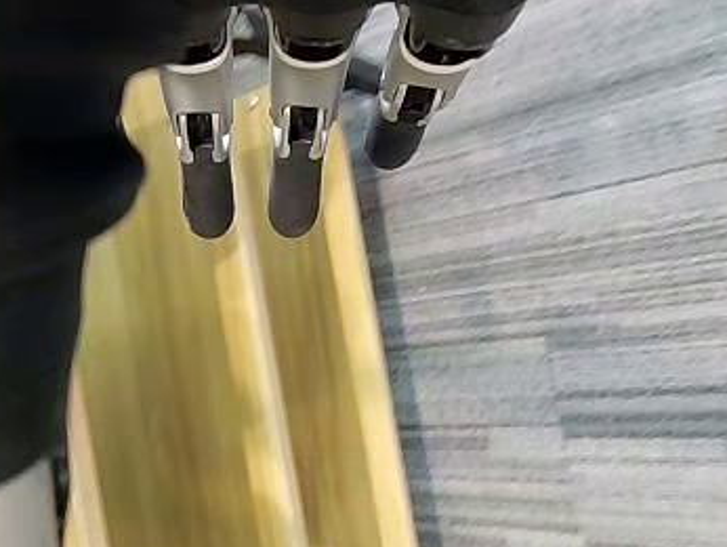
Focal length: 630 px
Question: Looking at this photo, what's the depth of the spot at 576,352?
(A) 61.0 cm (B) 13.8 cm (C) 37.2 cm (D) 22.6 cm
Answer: A

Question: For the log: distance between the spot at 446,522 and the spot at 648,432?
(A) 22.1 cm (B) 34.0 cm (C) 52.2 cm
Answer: A

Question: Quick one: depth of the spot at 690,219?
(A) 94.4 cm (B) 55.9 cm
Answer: B

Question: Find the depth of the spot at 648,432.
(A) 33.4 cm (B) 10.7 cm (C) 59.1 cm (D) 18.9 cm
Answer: C

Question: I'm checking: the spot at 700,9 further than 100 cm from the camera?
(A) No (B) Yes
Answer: A

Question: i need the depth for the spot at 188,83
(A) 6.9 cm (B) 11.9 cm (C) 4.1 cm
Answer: B

